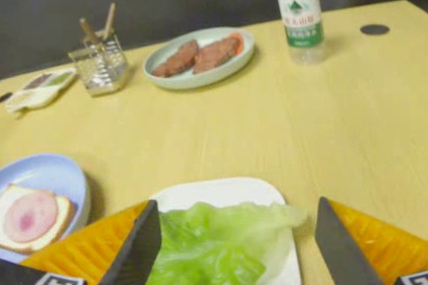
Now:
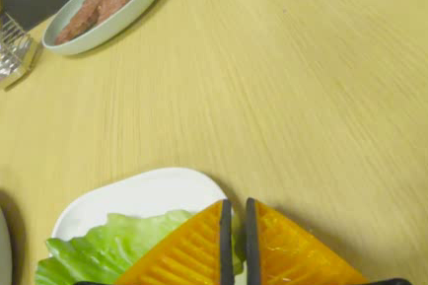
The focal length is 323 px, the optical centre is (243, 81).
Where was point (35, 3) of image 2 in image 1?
[131, 31]
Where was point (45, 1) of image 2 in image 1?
[140, 32]
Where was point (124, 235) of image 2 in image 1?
[207, 217]
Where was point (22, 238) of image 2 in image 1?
[99, 210]
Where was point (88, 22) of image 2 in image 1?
[184, 66]
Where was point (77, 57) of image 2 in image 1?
[170, 91]
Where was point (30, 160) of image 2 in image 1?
[117, 156]
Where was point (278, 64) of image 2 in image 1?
[328, 133]
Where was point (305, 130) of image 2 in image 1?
[336, 175]
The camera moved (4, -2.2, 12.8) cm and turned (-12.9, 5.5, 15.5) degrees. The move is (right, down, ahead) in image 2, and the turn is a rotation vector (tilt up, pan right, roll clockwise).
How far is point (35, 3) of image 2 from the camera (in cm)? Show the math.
In image 1: (131, 31)
Lens distortion: too large to triangulate
Depth by eye ≈ 65.7 cm
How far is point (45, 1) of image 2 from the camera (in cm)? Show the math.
In image 1: (140, 32)
Lens distortion: too large to triangulate
Depth by eye ≈ 66.4 cm
